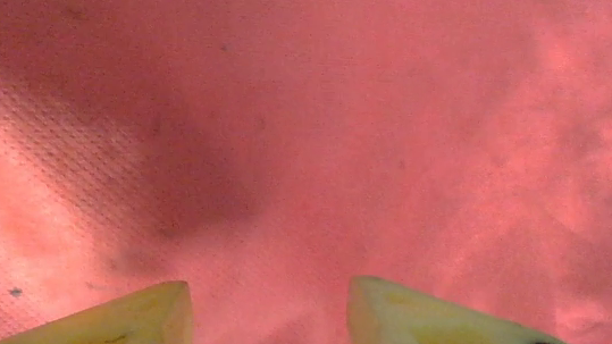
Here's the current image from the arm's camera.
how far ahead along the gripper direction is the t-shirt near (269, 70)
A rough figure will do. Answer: 0.06 m
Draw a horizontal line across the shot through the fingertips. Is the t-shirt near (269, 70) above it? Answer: yes
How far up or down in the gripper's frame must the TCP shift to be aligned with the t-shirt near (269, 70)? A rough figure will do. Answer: up by 0.03 m
